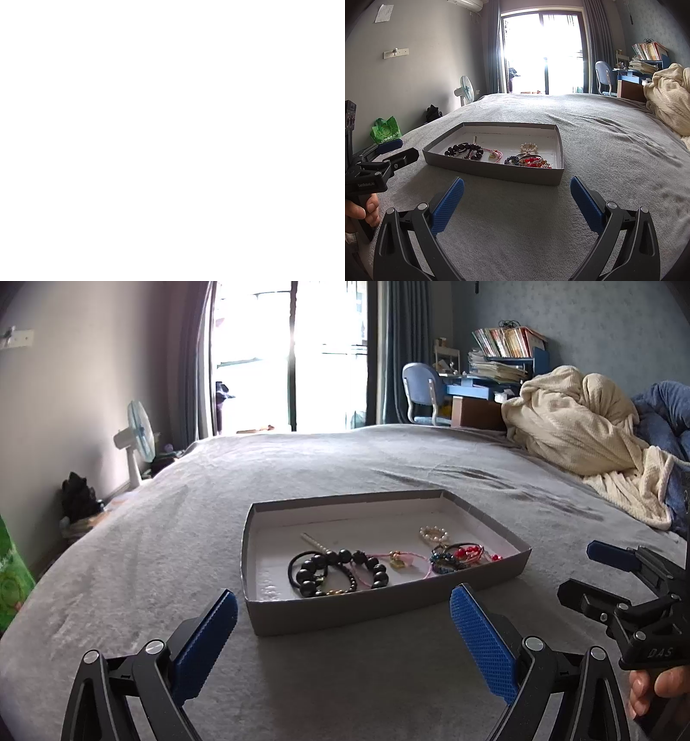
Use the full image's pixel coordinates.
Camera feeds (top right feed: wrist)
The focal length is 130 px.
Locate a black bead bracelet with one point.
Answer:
[465,148]

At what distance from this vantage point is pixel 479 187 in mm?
202

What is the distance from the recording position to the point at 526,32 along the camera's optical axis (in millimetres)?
2177

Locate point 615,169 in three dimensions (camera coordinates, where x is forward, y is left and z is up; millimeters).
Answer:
(207, -200, -56)

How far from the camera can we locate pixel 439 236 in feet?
0.372

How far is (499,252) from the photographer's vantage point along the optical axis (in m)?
0.107

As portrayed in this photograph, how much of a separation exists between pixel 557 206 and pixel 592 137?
0.835 ft

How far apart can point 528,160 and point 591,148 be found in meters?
0.161

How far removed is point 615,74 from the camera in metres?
1.338

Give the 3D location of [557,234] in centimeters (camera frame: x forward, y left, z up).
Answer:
(12.4, -4.9, -11.0)

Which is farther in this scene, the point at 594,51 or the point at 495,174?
the point at 594,51

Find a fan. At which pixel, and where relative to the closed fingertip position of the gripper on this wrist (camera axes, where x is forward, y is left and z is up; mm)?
(466, 89), offset (1563, 691, 772)

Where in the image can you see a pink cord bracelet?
(496, 155)

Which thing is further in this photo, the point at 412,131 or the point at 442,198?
the point at 412,131

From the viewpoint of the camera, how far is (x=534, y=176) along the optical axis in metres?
0.197

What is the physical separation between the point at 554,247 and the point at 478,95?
2612 millimetres

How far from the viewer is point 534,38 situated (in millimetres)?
2199

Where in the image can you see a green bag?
(386, 130)

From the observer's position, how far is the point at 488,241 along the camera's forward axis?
0.394 ft

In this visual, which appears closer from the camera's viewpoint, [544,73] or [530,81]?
[544,73]

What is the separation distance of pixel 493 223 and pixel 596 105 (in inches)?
33.08
